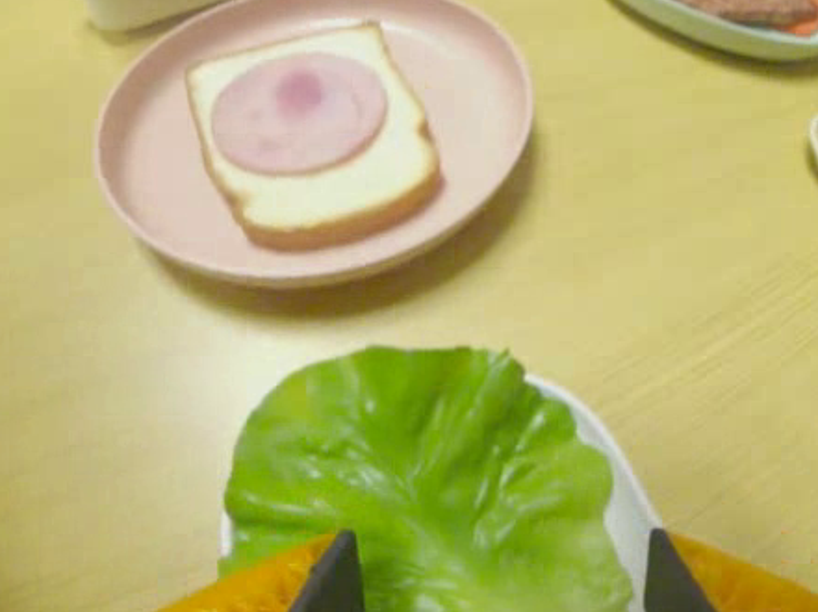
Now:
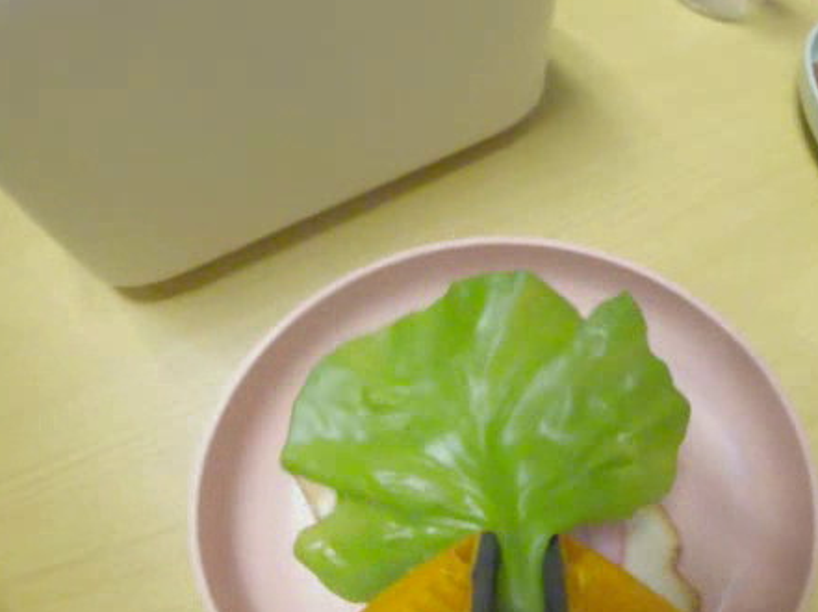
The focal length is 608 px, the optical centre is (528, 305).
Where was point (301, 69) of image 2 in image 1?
out of view
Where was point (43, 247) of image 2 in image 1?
[71, 35]
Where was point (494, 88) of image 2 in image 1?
out of view
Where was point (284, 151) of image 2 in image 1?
out of view
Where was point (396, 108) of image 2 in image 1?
out of view
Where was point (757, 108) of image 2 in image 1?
out of view
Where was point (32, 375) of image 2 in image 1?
[42, 92]
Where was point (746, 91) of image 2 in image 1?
out of view
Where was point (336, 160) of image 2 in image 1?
out of view
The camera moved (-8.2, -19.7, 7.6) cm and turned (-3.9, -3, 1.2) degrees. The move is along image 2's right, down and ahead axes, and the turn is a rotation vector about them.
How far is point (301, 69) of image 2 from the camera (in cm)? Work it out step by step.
In image 1: out of view, so can't triangulate
Depth: about 15.2 cm
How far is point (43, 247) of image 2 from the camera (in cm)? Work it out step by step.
In image 1: (71, 35)
Lens distortion: too large to triangulate
Depth: about 21.3 cm
